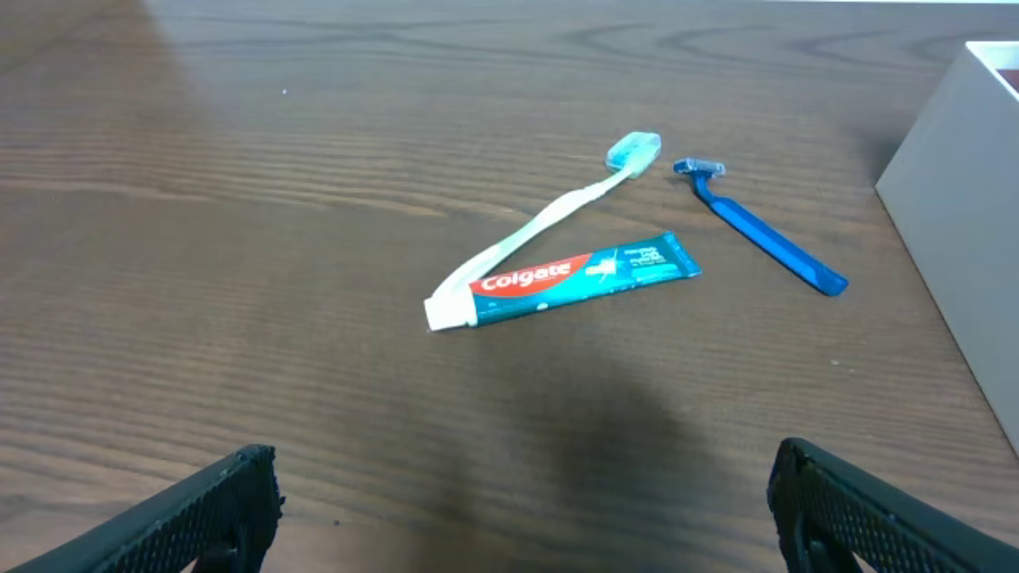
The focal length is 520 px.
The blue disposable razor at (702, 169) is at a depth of 324 millimeters.
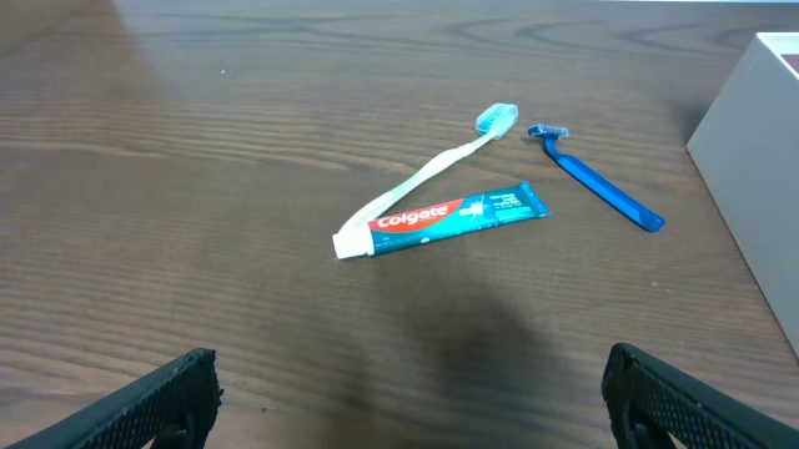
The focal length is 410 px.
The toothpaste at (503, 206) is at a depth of 275 millimeters.
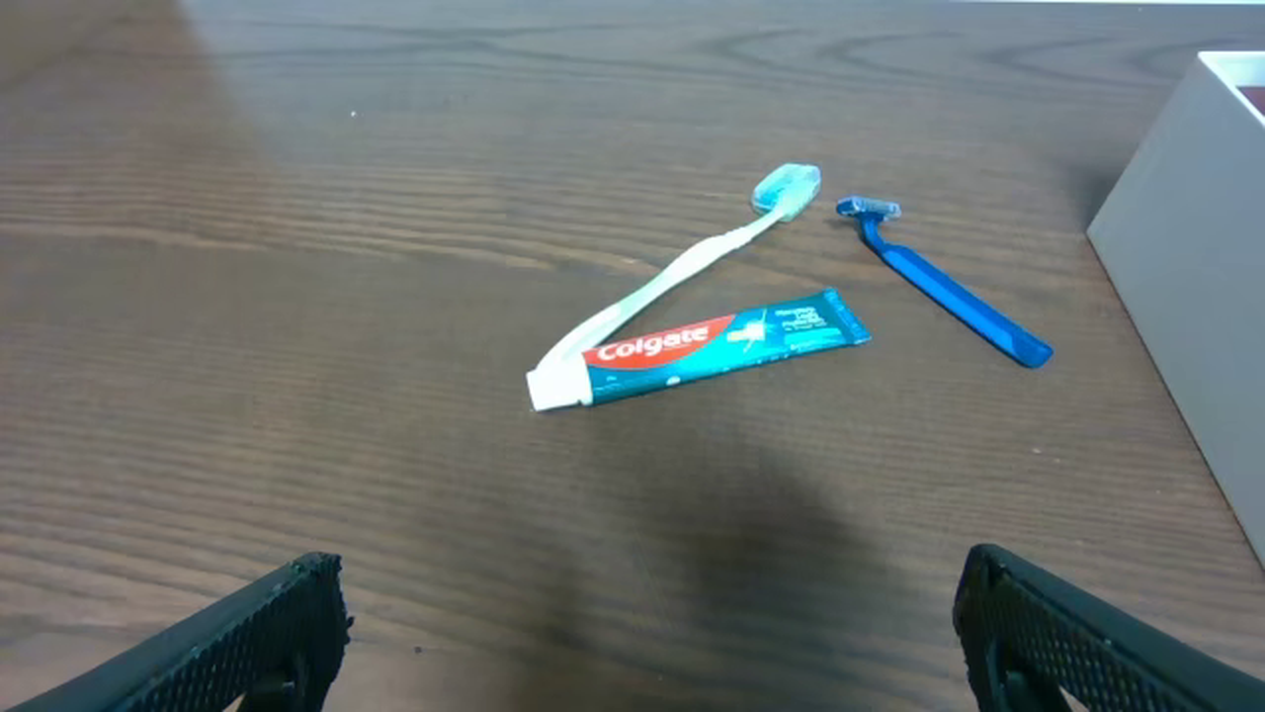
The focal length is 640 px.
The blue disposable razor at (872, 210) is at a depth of 324 millimeters.
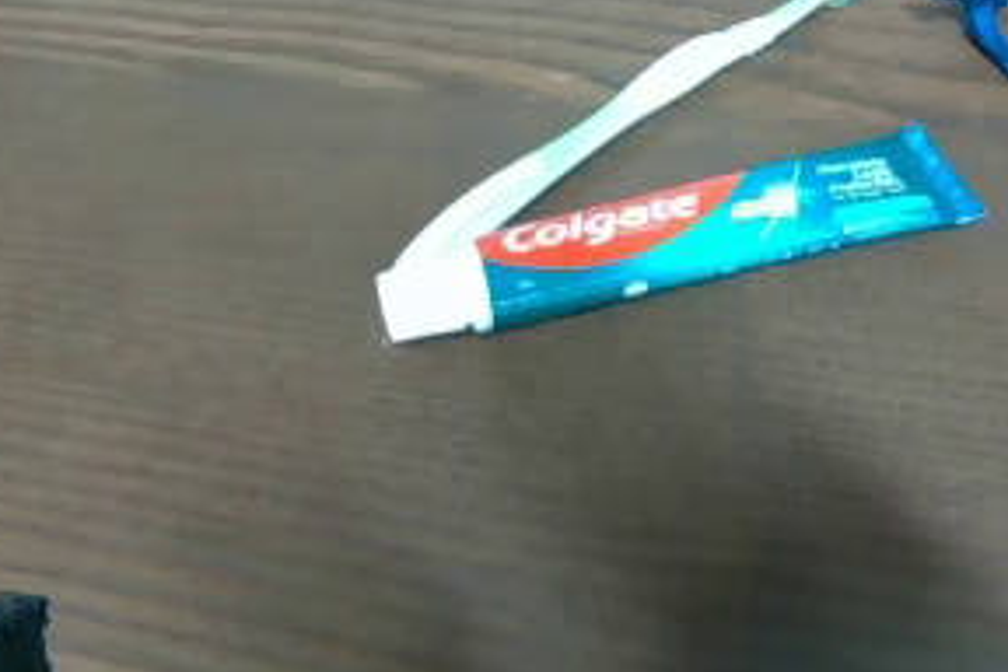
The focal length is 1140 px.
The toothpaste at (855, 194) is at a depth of 275 millimeters.
